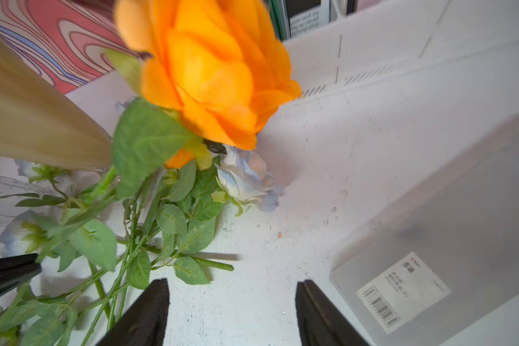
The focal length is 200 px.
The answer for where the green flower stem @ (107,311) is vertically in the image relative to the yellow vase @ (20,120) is down.
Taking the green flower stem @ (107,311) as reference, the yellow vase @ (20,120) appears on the left side in the photo.
